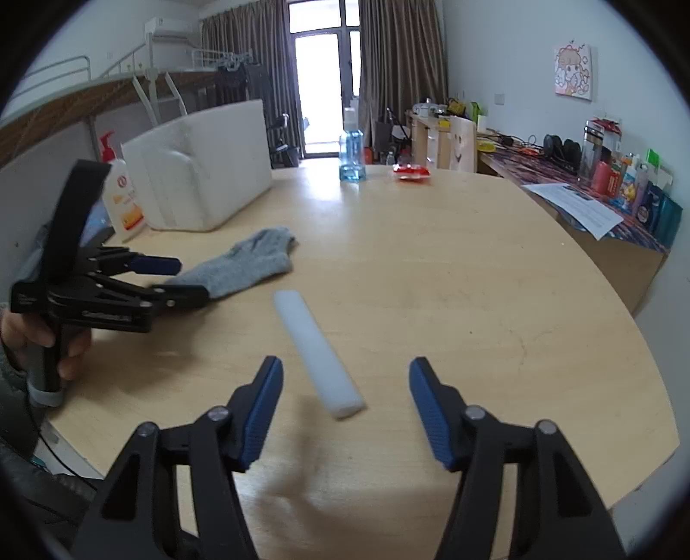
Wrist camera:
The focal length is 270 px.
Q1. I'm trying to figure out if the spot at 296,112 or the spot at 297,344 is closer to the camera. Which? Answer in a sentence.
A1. That's the spot at 297,344.

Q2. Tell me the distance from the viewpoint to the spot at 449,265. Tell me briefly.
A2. About 0.234 m.

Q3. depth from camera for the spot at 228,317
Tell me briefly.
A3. Somewhere near 0.196 m.

